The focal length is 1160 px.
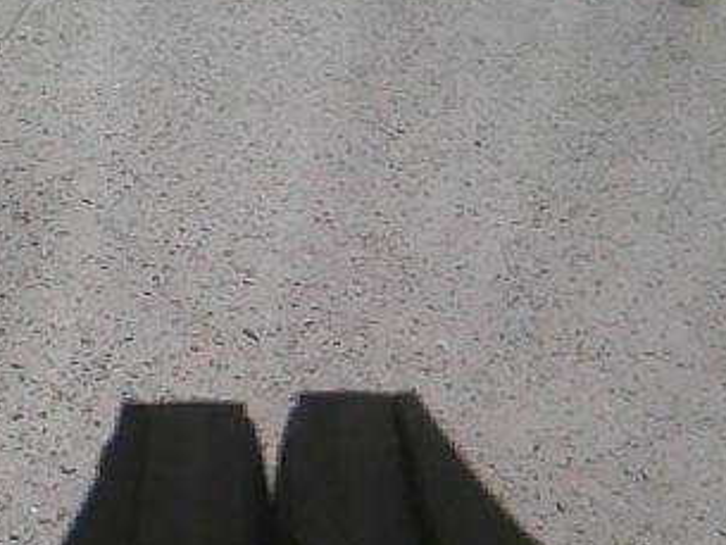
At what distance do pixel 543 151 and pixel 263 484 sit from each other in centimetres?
41.1

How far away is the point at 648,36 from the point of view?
615 millimetres

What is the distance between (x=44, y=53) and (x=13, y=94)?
0.035 m

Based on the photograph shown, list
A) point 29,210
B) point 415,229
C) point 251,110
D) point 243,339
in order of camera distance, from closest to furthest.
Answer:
point 243,339, point 29,210, point 415,229, point 251,110

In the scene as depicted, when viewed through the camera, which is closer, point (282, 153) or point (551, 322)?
point (551, 322)

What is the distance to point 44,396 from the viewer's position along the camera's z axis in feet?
1.058

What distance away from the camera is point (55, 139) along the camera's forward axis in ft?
1.384

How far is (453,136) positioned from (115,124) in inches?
5.59

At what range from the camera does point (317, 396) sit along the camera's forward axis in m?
0.113

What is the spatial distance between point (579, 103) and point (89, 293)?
269 millimetres

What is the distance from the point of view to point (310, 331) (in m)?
0.370

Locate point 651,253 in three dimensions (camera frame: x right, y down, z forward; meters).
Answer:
(0.107, -0.008, 0.451)

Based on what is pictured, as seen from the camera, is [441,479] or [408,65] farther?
[408,65]

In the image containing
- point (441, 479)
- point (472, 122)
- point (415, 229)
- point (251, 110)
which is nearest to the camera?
point (441, 479)

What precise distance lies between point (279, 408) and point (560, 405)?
0.294 ft

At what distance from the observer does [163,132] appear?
442 mm

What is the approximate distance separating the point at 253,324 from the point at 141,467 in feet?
0.881

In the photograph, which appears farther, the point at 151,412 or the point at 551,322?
the point at 551,322

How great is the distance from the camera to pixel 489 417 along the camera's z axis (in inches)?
14.14

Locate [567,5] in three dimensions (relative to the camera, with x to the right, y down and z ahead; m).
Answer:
(0.109, -0.143, 0.627)

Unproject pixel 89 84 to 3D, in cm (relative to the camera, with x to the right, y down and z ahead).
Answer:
(-11.0, -7.5, 45.7)

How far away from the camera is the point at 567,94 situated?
21.42 inches

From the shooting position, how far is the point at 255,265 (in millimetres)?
390
